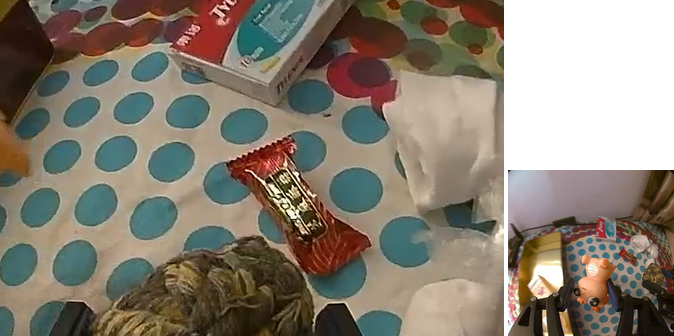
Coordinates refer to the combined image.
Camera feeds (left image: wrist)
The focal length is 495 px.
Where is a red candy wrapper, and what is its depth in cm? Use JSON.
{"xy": [295, 204], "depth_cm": 19.7}
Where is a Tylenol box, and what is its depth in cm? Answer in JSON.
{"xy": [263, 19], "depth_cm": 26.0}
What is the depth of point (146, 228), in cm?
23.1
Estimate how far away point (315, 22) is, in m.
0.250
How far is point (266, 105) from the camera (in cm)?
25.5
